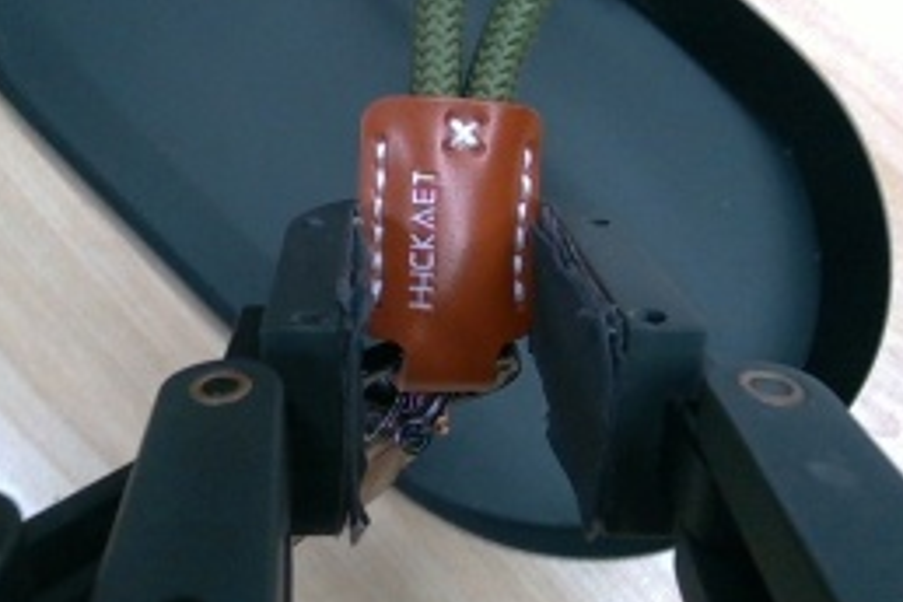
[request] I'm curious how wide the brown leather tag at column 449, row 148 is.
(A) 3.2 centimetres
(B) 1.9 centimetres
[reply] B
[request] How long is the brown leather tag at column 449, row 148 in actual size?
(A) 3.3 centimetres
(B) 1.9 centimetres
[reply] A
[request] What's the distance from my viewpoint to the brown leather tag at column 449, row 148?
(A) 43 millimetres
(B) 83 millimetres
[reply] B
